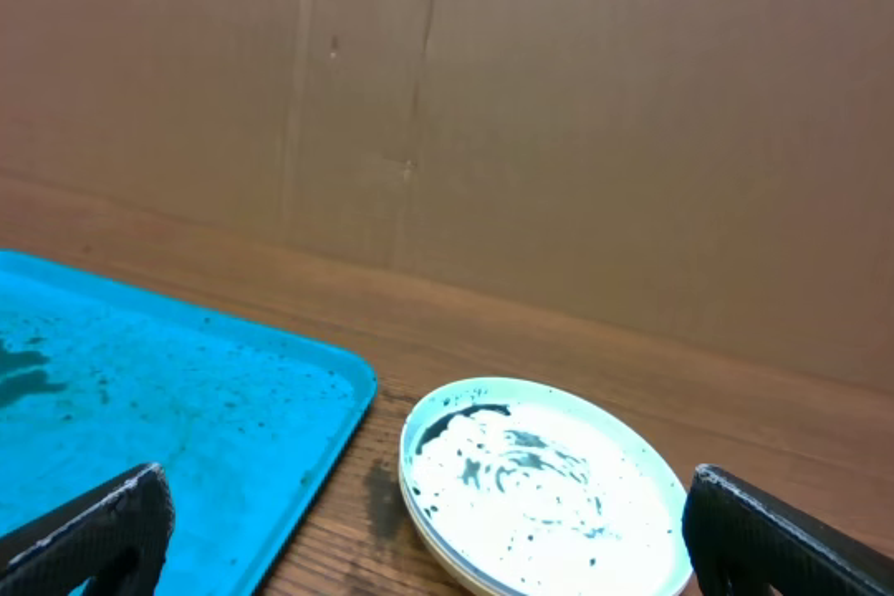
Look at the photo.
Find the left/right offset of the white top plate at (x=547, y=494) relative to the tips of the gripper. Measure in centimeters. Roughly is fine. About 8 centimeters to the right.
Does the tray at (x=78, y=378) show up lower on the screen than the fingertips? No.
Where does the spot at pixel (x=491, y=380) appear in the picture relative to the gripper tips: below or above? The spot at pixel (x=491, y=380) appears above the gripper tips in the picture.
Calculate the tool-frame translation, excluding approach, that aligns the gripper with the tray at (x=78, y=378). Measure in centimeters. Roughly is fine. Move 25 centimeters to the left and 14 centimeters down.
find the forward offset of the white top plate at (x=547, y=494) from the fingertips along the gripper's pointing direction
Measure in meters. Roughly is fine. 0.18 meters.
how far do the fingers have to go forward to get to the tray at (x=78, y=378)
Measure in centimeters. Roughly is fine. About 24 centimeters.
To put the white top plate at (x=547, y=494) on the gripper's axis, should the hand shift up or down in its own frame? The gripper should go down.
